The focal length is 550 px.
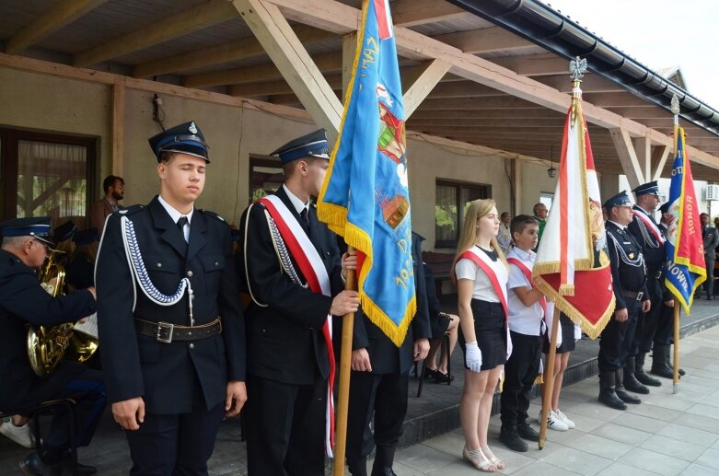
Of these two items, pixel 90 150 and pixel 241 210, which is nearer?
pixel 90 150

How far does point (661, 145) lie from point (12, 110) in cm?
928

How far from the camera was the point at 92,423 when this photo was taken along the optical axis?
3.11m

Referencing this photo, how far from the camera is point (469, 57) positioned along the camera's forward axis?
520 centimetres

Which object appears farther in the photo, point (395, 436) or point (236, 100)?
point (236, 100)

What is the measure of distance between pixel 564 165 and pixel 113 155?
189 inches

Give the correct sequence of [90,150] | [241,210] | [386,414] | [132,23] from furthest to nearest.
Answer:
[241,210] > [90,150] > [132,23] > [386,414]

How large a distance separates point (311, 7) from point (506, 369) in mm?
2930

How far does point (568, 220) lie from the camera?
4074 mm

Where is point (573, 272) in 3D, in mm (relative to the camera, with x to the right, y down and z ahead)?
(1537, 252, 3959)

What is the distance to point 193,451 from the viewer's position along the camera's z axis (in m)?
2.20

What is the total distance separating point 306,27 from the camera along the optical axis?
481 centimetres

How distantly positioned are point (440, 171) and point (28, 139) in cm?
714

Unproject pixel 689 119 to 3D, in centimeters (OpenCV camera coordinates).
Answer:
(448, -161, 747)

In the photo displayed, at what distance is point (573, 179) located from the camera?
4.17 metres

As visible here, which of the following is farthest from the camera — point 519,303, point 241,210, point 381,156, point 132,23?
point 241,210

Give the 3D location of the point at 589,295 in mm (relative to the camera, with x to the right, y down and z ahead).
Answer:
(1721, 427, 4113)

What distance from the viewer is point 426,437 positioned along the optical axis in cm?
414

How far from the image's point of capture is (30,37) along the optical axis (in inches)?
195

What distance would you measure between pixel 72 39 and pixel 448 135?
685cm

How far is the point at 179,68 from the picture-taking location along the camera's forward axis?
591 centimetres

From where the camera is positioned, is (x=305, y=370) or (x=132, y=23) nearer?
(x=305, y=370)

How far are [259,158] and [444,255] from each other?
4.18 metres
